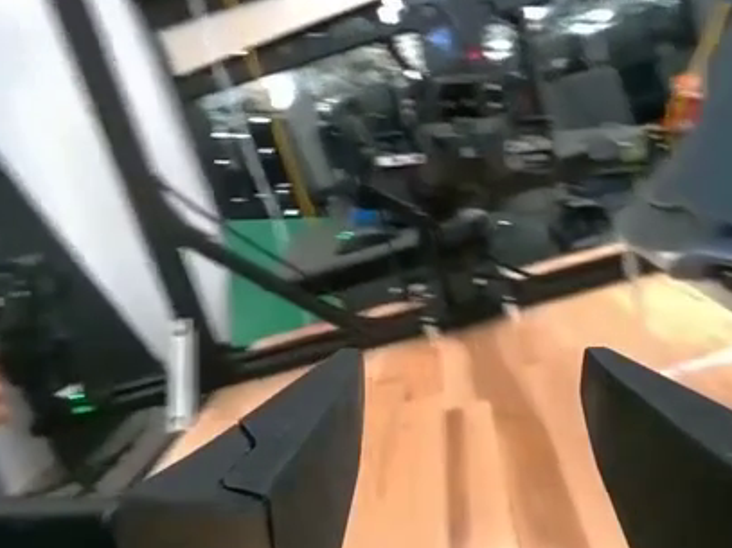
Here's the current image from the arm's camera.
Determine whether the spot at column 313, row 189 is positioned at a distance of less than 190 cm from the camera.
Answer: no
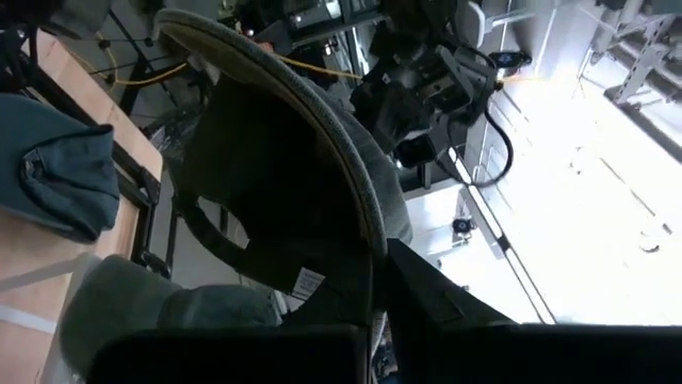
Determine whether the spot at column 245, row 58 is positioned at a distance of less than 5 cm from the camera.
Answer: no
